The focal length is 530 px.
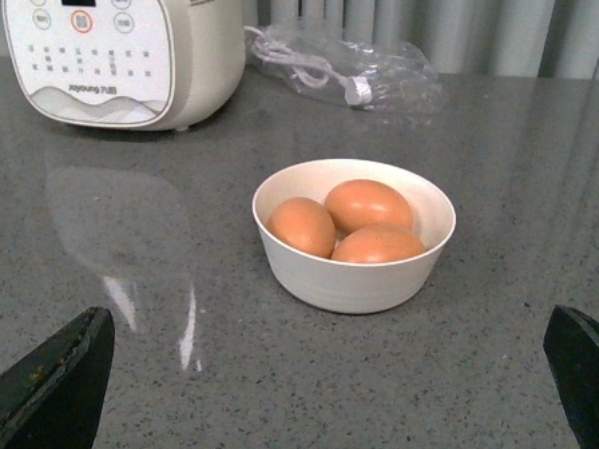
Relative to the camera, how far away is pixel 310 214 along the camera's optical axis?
0.316m

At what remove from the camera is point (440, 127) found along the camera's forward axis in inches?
21.54

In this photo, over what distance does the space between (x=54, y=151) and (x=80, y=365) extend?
441 millimetres

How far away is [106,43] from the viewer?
426 millimetres

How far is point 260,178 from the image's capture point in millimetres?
439

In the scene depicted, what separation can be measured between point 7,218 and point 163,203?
113 millimetres

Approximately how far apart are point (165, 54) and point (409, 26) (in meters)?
0.383

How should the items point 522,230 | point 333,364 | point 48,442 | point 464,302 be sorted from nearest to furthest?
point 48,442 < point 333,364 < point 464,302 < point 522,230

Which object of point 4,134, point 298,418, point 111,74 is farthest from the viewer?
point 4,134

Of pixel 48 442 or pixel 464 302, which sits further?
pixel 464 302

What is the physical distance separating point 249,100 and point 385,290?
0.367m

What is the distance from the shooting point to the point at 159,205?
0.399m

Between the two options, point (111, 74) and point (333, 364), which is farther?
point (111, 74)

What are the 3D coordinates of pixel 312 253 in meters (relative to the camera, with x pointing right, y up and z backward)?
(0.007, -0.016, -0.300)

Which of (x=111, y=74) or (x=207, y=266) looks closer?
(x=207, y=266)

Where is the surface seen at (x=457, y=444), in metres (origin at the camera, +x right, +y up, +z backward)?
(0.069, -0.096, -0.239)

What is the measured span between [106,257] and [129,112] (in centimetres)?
16.7

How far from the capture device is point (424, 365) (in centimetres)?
27.6

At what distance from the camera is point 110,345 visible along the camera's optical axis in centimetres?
9.9

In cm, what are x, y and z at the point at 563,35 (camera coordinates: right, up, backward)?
(34.4, 24.7, -69.4)

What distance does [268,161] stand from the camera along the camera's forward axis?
0.468 metres

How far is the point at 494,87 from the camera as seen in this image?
0.661 metres

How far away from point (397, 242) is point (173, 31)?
0.263 meters
